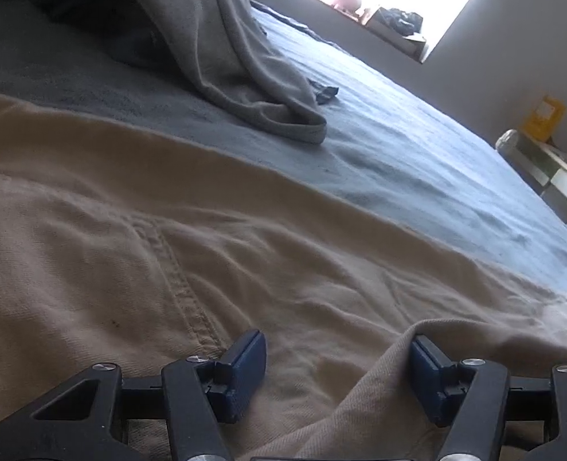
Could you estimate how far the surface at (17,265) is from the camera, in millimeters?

111 mm

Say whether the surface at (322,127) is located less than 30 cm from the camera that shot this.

no

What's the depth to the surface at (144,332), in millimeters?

130 mm

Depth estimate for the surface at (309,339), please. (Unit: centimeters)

16.4 cm

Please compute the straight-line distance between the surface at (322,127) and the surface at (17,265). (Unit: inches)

13.9 in

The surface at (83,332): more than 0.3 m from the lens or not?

no

